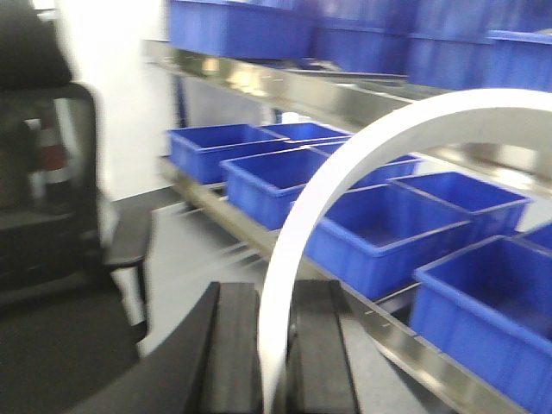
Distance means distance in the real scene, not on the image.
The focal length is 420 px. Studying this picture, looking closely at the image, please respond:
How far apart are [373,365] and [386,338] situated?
1180mm

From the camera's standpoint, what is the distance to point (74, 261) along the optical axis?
3.172ft

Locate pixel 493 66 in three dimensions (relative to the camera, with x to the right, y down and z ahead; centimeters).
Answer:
(45.5, -23.9, 86.2)

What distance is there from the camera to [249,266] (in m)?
1.967

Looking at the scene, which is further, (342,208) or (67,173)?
(342,208)

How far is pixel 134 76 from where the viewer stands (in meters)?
2.151

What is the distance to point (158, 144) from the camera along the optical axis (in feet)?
7.753

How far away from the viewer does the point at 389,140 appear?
125 millimetres

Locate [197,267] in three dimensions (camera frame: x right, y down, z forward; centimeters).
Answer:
(-31.2, 37.3, 196.0)

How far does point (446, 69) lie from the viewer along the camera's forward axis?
3.580 ft

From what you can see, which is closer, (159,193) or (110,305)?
(110,305)

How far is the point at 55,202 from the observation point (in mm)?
929

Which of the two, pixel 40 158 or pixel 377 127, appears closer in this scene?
pixel 377 127

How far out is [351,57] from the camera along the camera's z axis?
1684mm

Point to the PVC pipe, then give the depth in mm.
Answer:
(362, 151), 121 mm

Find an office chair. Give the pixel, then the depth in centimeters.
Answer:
(52,216), 92.5 centimeters

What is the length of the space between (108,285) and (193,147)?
3.112ft

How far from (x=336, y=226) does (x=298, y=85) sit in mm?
415

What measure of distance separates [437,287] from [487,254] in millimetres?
425
